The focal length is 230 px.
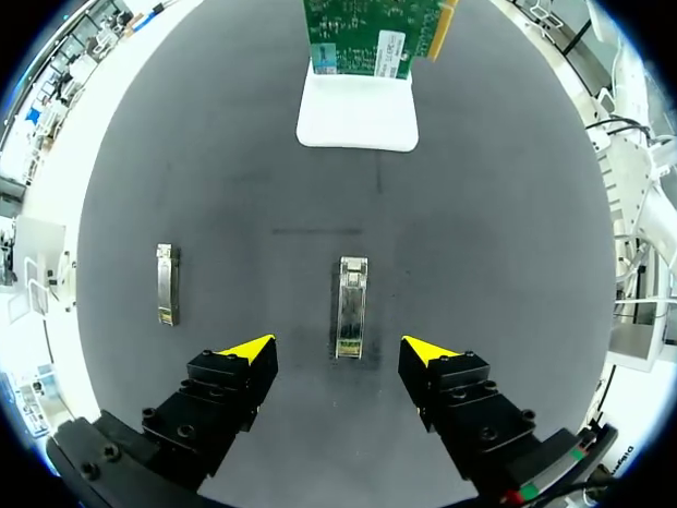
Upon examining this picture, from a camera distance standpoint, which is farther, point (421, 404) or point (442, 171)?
point (442, 171)

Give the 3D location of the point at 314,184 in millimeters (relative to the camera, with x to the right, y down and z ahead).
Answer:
(-15, -42, 135)

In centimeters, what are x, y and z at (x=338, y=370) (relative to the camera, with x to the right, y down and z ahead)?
(0.0, 6.7, 12.1)

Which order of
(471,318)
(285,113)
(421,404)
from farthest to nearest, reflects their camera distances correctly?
(285,113)
(471,318)
(421,404)

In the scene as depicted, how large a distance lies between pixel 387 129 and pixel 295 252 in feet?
0.33

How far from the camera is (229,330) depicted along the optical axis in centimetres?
12.6

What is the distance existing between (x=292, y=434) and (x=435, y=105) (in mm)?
260

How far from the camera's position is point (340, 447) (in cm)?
11.3

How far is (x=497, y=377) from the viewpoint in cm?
11.4

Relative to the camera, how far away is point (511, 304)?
0.12m

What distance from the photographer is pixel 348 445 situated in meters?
0.11

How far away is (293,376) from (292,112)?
0.579ft

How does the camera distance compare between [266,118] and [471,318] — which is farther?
[266,118]

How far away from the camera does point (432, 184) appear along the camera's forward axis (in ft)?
0.43

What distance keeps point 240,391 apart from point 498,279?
0.15 meters

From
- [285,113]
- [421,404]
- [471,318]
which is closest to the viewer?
[421,404]

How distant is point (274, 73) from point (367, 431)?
0.927 ft

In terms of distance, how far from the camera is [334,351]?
0.12 metres

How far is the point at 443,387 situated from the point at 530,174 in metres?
0.18

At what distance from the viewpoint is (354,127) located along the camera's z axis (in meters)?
0.14

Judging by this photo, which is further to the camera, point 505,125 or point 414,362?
point 505,125

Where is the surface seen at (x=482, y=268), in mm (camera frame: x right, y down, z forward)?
(91, 9, 125)

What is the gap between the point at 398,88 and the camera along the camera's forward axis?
13.6cm
